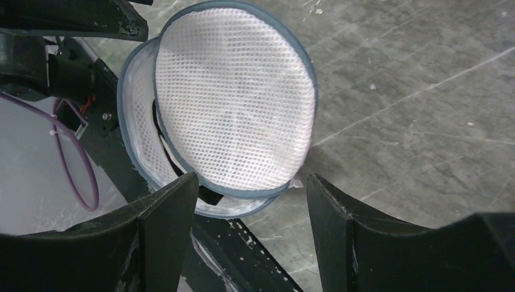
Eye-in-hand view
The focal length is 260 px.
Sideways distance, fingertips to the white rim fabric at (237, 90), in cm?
Estimate: 1.6 cm to the left.
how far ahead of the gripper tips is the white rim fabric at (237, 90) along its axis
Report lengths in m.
0.098 m or so.
